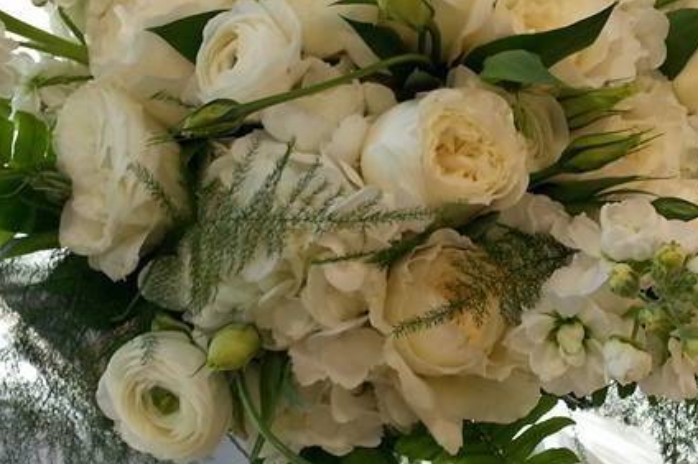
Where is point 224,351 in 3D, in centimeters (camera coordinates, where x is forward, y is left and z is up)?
(65, 6, -6)

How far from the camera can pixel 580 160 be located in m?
0.66

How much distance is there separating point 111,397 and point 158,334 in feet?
0.13

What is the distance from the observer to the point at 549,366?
0.61 metres

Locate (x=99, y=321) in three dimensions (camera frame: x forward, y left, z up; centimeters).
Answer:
(74, 14, -5)

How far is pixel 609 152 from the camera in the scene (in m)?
0.65

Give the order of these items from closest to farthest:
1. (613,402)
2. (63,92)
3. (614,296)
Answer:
(614,296)
(63,92)
(613,402)

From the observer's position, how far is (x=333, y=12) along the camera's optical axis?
2.13 ft

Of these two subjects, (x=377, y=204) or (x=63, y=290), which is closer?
(x=377, y=204)

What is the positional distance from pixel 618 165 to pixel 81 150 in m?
0.27

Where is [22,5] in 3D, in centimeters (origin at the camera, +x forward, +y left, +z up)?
(133, 33, 23)

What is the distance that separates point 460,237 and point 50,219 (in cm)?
22

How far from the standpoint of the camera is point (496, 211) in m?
0.66

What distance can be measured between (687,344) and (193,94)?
0.94 ft

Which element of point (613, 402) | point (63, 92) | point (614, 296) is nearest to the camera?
point (614, 296)

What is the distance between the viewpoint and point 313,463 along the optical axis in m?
0.73

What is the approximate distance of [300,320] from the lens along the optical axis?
0.65 meters

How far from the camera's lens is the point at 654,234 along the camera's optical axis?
0.57m

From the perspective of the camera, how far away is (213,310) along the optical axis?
67 cm

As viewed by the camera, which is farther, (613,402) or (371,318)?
(613,402)

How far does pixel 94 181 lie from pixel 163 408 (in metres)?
0.12

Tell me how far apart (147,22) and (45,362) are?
0.22 meters

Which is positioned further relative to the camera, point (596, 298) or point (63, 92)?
point (63, 92)
